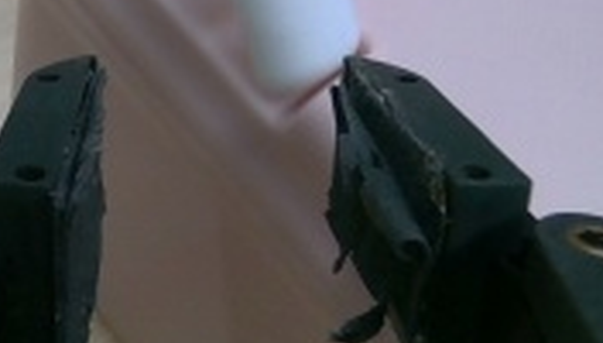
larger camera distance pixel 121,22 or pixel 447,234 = pixel 121,22
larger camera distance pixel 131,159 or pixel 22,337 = pixel 131,159
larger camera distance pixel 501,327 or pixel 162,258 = pixel 162,258
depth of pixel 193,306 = 186 mm
